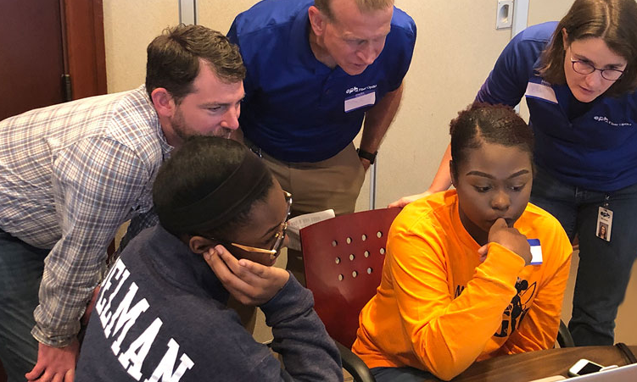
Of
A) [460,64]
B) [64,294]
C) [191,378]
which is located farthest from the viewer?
[460,64]

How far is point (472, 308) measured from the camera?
1.41 metres

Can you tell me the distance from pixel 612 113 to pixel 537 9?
163 centimetres

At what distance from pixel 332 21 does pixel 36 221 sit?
974 millimetres

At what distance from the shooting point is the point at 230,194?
1.10 meters

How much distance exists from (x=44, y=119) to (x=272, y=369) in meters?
1.13

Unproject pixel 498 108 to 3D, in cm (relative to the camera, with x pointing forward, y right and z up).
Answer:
(163, 42, 19)

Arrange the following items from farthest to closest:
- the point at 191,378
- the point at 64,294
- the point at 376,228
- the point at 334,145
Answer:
the point at 334,145, the point at 376,228, the point at 64,294, the point at 191,378

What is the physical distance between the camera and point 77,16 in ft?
8.08

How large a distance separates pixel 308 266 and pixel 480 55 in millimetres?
1970

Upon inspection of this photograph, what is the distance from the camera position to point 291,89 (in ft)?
7.20

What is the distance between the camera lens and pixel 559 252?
5.44ft

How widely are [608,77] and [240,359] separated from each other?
1331 millimetres

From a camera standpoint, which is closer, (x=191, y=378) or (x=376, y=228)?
(x=191, y=378)

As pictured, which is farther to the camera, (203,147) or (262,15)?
(262,15)

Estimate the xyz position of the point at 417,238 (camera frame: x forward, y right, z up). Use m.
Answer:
(1.56, 0.22, -0.11)

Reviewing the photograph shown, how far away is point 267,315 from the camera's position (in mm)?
1269

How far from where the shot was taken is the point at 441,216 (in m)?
1.63

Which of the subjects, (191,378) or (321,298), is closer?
(191,378)

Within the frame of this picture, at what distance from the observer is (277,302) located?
1.25 metres

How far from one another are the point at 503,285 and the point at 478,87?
2207mm

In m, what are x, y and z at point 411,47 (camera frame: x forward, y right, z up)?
(2.36, 0.32, 0.49)

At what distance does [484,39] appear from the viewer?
339 cm
